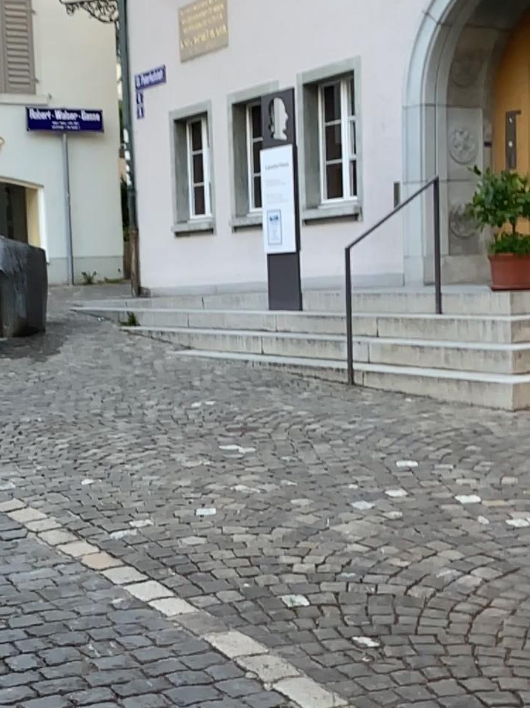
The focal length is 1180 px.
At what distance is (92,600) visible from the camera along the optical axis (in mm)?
4301

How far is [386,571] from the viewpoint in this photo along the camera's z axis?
4481mm

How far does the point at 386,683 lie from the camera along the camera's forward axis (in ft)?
11.6

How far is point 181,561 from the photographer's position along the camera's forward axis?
15.2 ft

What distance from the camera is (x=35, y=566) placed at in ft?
15.2
